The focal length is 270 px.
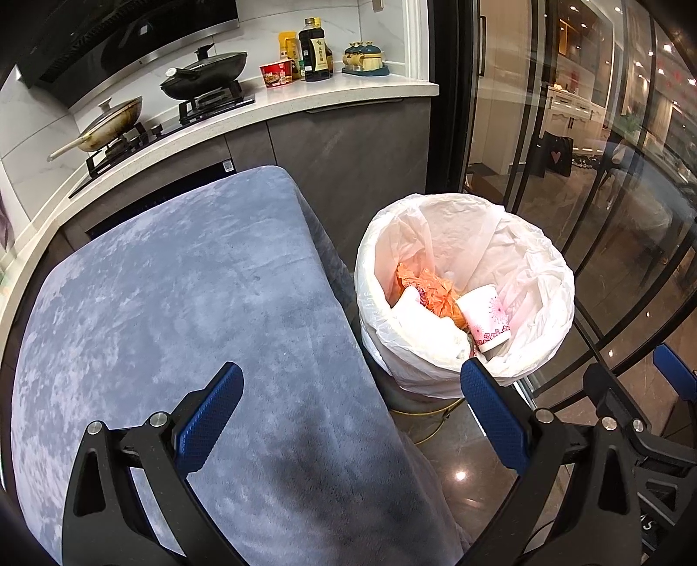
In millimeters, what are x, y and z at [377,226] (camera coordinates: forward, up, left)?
(298, 64, -31)

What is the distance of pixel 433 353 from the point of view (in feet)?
0.679

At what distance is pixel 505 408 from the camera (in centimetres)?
7.1

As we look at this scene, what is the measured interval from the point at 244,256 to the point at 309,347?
5.64 inches

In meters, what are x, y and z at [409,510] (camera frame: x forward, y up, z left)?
(0.132, -0.156, -0.041)

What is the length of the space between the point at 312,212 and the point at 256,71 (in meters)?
0.924

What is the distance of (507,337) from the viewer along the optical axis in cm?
31.1

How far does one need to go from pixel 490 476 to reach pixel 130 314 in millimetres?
1030

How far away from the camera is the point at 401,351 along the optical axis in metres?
0.218

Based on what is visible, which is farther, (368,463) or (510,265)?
(510,265)

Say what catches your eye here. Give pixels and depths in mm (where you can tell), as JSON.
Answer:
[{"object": "grey-blue cloth-covered counter", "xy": [174, 314], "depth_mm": 245}, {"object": "white plastic bag", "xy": [545, 261], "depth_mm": 262}, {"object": "white kitchen counter", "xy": [331, 94], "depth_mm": 585}, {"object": "red instant-noodle cup", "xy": [277, 74], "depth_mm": 759}, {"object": "dark sauce bottle", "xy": [315, 50]}]

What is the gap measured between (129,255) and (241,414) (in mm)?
336

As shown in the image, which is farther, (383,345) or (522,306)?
(522,306)

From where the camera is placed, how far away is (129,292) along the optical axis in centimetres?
27.1

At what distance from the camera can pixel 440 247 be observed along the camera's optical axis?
398 mm

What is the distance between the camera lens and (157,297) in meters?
0.262

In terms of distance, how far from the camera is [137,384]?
0.192 metres

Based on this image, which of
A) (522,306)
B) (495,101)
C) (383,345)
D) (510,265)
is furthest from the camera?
(495,101)
